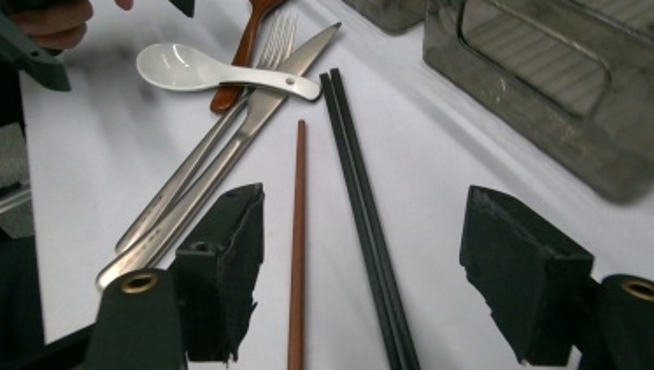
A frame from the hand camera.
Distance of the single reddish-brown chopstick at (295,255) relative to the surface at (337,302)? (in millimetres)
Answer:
30 millimetres
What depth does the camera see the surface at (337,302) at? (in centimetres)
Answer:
17.2 centimetres
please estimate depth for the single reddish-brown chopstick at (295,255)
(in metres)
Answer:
0.185 metres
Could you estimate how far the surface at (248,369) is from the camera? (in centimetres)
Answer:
16.1 centimetres
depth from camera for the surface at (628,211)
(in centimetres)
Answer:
17.5 centimetres
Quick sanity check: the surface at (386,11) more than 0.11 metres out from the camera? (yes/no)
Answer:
Yes
